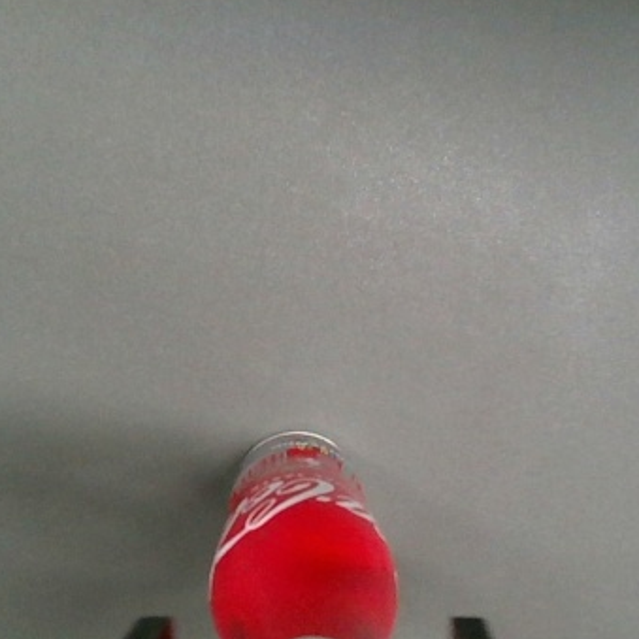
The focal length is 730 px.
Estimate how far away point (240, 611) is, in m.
0.160
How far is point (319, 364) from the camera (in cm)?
29.2
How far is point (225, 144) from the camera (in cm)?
27.8
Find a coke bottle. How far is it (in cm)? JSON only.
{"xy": [304, 581], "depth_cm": 16.1}
